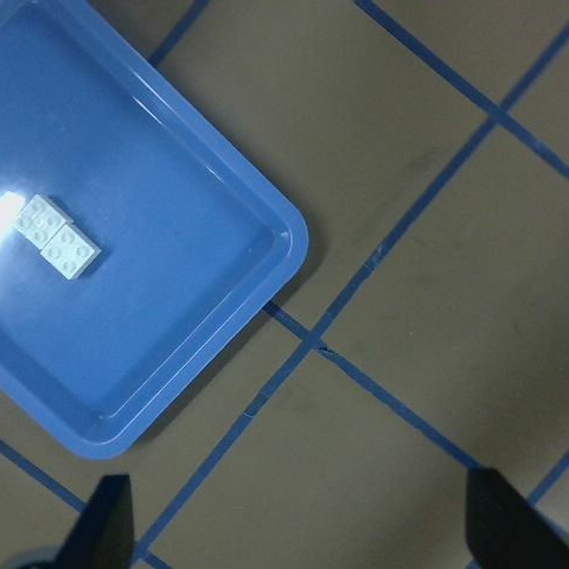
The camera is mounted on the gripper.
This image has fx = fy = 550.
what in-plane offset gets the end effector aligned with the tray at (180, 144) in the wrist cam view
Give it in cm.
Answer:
7.4 cm left, 14.0 cm up
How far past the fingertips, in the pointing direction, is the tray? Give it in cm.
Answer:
30.9 cm
